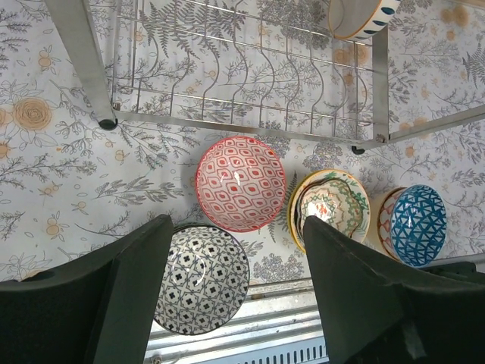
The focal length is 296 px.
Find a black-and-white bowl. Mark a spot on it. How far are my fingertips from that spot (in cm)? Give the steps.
Where the fingertips would meet: at (236, 223), depth ≈ 14.9 cm
Black-and-white bowl: at (201, 280), depth ≈ 35.6 cm
Ahead = object depth - fingertip depth = 35.6 - 14.9 = 20.7 cm
Right of the fingertips ≈ -4.8 cm
Down from the fingertips ≈ 9.5 cm
Total distance = sqrt(ahead^2 + right^2 + down^2) = sqrt(20.7^2 + (-4.8)^2 + 9.5^2) = 23.3 cm
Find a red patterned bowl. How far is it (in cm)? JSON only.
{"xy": [240, 183], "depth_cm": 40.9}
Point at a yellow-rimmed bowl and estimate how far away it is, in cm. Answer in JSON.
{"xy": [358, 188], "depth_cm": 40.4}
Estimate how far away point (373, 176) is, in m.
0.494
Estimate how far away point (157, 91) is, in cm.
38.9
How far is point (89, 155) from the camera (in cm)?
36.0
